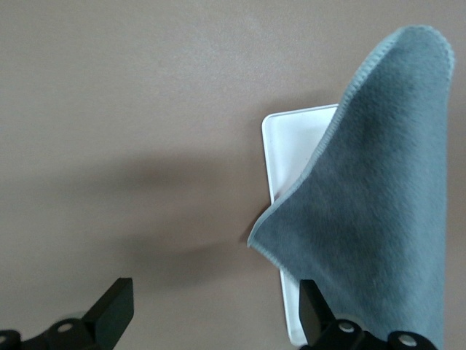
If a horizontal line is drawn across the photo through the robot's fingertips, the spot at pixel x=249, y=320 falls below it.
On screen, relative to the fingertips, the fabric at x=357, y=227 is higher.
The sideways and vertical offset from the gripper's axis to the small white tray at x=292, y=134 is 6 centimetres right and 9 centimetres up.
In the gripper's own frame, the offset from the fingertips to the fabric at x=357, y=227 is 8 centimetres right, 3 centimetres up and 1 centimetre forward.
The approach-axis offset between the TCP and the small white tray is 10 centimetres.
